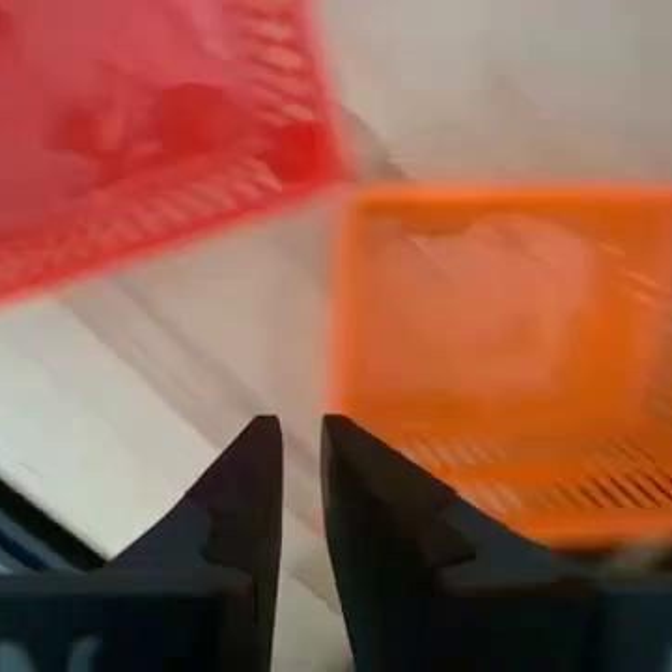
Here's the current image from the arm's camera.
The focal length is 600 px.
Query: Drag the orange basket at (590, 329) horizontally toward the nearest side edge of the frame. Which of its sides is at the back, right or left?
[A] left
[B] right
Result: [A]
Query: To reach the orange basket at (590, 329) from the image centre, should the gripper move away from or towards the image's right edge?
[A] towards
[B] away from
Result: [A]
